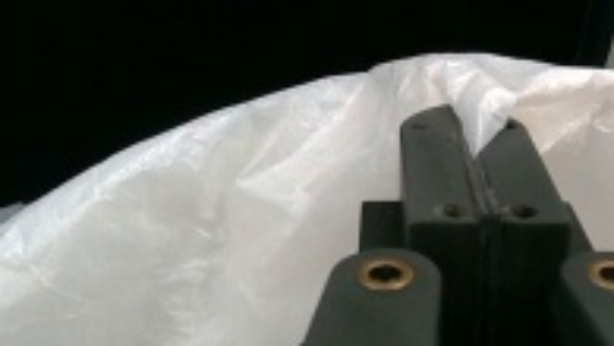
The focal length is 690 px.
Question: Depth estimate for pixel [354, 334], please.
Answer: 0.06 metres

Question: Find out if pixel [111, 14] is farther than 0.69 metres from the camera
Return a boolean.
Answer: true

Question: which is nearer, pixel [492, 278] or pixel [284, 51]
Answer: pixel [492, 278]

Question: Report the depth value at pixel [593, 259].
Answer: 0.07 metres

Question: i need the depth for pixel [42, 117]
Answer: 1.32 metres

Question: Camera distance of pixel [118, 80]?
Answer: 1.35 metres

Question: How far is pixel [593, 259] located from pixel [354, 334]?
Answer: 0.03 metres

